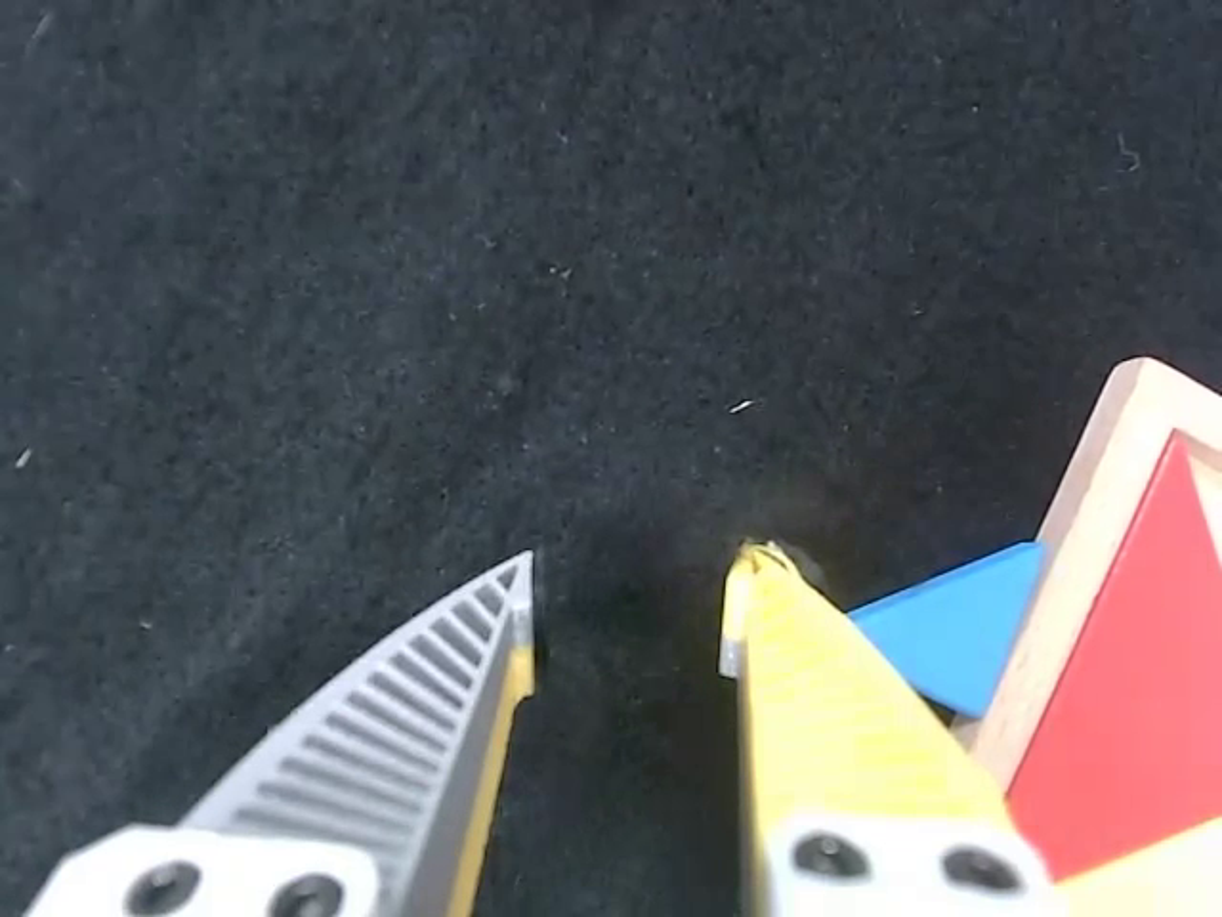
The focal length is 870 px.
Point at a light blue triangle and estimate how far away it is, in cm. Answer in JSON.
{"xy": [957, 627], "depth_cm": 15.5}
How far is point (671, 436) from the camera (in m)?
0.156
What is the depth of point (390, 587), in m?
0.150
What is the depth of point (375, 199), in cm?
15.3
